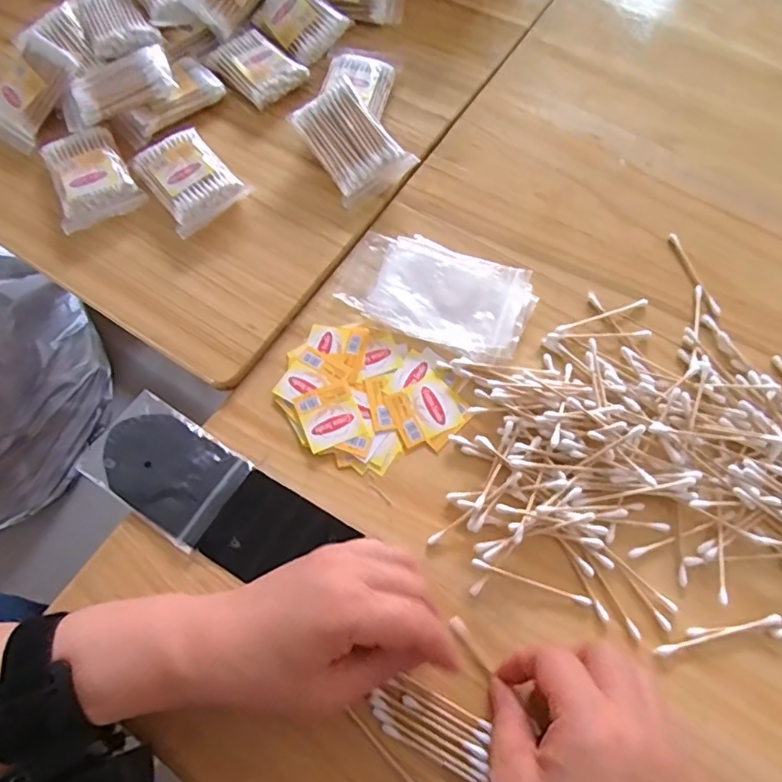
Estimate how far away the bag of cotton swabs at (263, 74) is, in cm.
47.9
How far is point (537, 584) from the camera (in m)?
0.32
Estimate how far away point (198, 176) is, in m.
0.42
